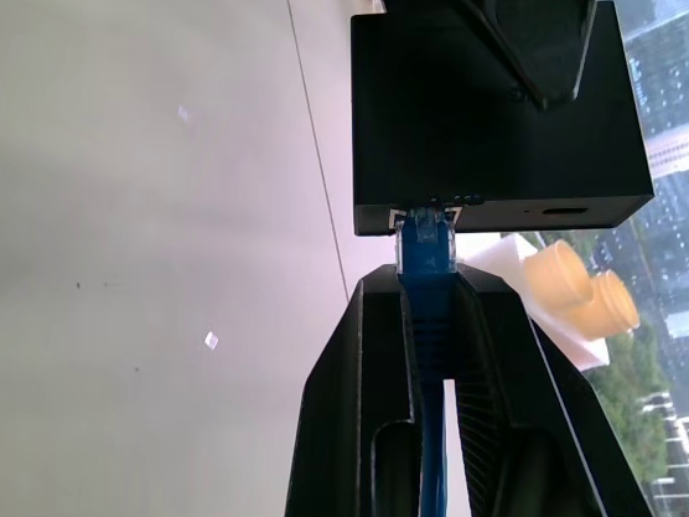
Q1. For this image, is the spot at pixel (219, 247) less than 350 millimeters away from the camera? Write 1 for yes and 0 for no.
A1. 1

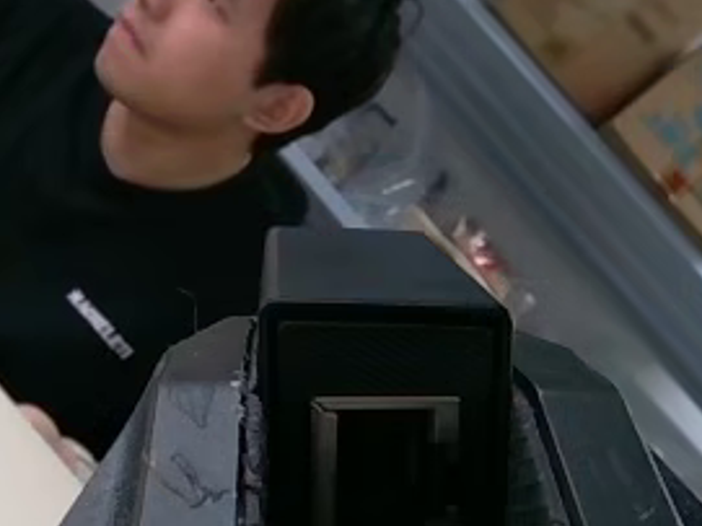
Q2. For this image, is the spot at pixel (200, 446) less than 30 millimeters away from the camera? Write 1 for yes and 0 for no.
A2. 0

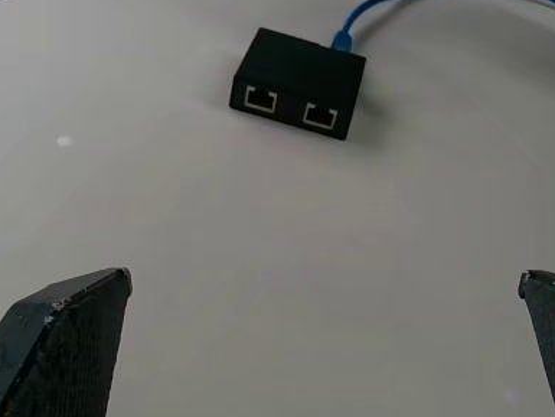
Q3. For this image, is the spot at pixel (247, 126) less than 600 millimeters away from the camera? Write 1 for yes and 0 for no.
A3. 1

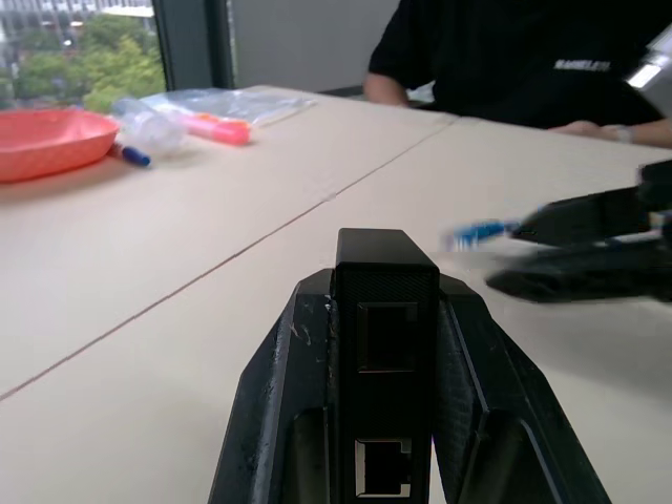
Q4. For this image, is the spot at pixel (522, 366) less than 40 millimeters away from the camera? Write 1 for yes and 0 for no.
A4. 0

